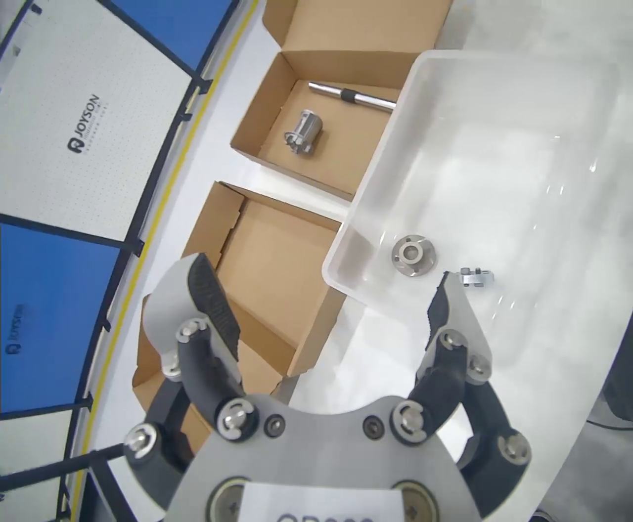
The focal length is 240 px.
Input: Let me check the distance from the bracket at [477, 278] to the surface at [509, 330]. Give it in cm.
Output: 6.4 cm.
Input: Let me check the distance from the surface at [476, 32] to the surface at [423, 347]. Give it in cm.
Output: 47.1 cm.
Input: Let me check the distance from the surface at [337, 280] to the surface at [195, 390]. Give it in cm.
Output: 21.5 cm.
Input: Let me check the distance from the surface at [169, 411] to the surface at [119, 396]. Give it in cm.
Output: 159.5 cm.
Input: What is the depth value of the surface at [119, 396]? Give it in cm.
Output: 117.1 cm.
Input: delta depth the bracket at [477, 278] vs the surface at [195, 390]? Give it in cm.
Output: 19.2 cm.
